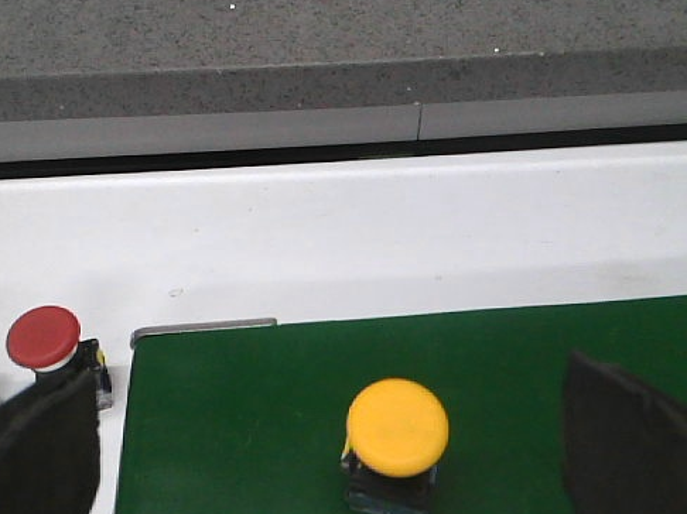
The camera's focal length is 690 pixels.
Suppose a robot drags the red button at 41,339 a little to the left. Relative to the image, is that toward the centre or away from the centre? away from the centre
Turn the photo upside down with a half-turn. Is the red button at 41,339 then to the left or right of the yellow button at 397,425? right
